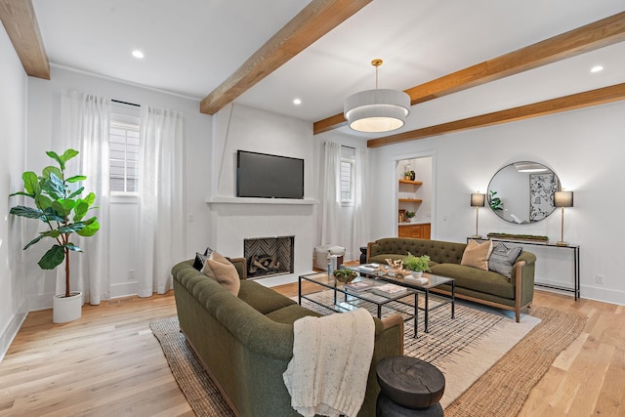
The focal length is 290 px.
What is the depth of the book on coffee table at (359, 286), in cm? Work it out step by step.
Edges: (344, 288), (372, 284)
Actual span ~ 30.1 cm
Span in pixels = sqrt((372 - 344)**2 + (288 - 284)**2) = 28 px
Depth = focal length * actual span / span in pixels = 290 * 30.1 / 28 = 311.8 cm
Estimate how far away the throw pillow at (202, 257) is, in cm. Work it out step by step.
Edges: (208, 247), (195, 269)
Actual span ~ 24.5 cm
Span in pixels = sqrt((208 - 195)**2 + (269 - 247)**2) = 26 px
Depth = focal length * actual span / span in pixels = 290 * 24.5 / 26 = 273.3 cm
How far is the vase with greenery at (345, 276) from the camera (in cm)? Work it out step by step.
Edges: (333, 276), (357, 276)
Actual span ~ 27.3 cm
Span in pixels = 357 - 333 = 24 px
Depth = focal length * actual span / span in pixels = 290 * 27.3 / 24 = 329.9 cm
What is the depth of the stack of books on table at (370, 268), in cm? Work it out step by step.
Edges: (358, 268), (379, 268)
Actual span ~ 28.0 cm
Span in pixels = 379 - 358 = 21 px
Depth = focal length * actual span / span in pixels = 290 * 28.0 / 21 = 386.7 cm
